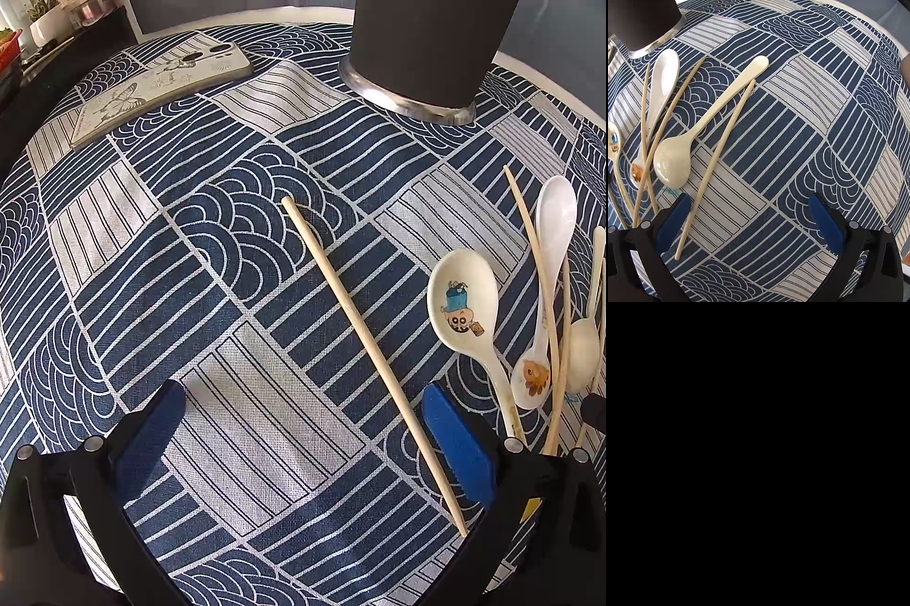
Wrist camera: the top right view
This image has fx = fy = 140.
What's the straight distance from the chopstick at <710, 168> over to the cream spoon at <692, 136>, in mm? Number only. -> 30
What's the depth of the chopstick at <710, 168> in this frame, in mm? Number only. -> 109
Estimate the real-world distance between pixel <726, 85> and pixel <759, 228>. Measure in mm. Number only. -> 130
Pixel <642, 174> closer than 200 mm to the lens? -> yes
What's the distance to the cream spoon at <692, 136> from the camera position, in mm? Number only. -> 105
How far does the camera sit from pixel <807, 181>, in mm? Number only. -> 114
What depth would a depth sensor at the camera report for pixel <759, 228>, in mm? Number only. -> 107
How far is pixel <673, 135> from where the picture was taken, in mm? Number only. -> 111
